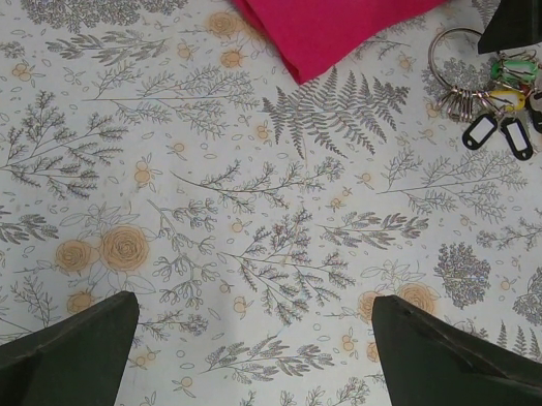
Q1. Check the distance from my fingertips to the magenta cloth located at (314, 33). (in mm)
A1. The gap is 337 millimetres.

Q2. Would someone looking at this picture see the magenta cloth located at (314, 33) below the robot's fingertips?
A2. No.

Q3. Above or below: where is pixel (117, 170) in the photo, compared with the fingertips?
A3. Pixel (117, 170) appears above the fingertips in the photo.

